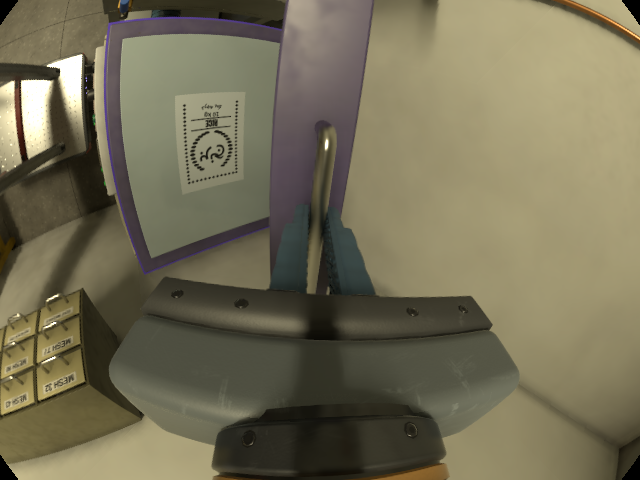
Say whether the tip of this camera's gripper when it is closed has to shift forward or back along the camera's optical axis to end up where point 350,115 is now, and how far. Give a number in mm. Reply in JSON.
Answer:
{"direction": "back", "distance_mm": 30}

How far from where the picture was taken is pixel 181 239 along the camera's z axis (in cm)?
61.5

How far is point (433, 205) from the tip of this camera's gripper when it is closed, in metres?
0.434

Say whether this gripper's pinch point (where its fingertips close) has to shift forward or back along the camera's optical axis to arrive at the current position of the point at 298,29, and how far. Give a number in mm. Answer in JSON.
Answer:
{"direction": "back", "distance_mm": 76}

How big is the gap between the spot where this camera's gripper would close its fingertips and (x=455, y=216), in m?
0.437

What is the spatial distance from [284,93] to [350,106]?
56 mm

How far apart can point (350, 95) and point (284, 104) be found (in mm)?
56

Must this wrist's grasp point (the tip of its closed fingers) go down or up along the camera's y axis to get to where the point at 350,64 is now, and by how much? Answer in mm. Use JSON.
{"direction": "up", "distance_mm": 124}

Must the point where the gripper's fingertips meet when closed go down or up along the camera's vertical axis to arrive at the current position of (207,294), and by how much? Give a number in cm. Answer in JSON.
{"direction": "down", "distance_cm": 3.8}

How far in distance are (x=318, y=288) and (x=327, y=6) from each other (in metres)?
0.302

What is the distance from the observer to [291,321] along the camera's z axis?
67 mm

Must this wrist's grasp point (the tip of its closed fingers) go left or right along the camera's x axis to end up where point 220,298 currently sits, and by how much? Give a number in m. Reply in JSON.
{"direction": "left", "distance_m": 0.030}

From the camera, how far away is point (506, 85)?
29.2cm

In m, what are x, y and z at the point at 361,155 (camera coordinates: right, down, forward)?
(0.119, -0.243, 0.632)

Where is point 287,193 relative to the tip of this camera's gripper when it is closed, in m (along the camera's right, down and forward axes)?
(-0.027, -0.024, 0.007)

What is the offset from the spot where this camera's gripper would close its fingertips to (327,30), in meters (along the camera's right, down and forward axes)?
(0.010, -0.149, -0.074)

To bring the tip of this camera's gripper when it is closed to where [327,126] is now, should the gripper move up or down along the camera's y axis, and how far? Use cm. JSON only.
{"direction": "up", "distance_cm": 6.0}

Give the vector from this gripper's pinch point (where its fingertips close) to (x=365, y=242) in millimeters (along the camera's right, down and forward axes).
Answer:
(149, 28, 524)

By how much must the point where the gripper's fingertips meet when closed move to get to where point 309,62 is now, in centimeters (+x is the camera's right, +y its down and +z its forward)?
(-0.5, -12.3, -5.8)

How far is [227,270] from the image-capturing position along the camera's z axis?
74.4cm
